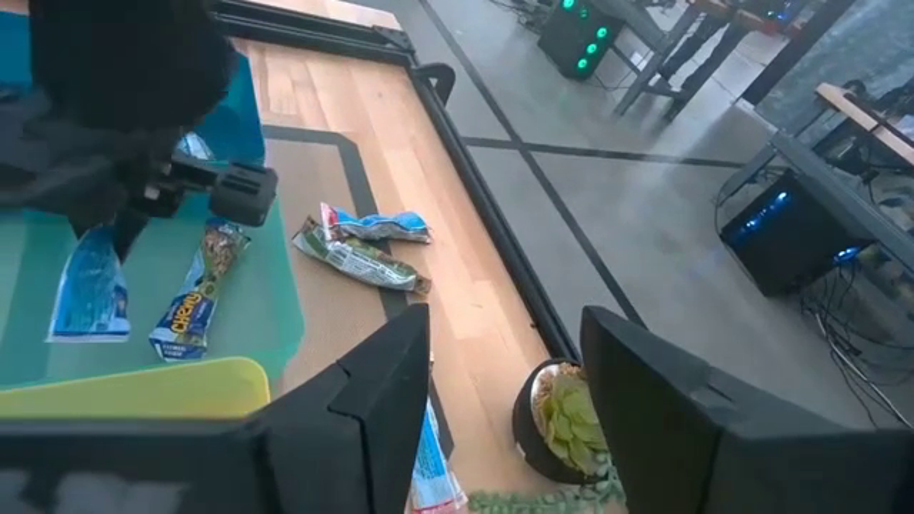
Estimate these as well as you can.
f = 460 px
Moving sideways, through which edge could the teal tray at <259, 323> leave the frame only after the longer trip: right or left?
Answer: right
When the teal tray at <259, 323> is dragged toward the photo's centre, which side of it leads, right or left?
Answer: right
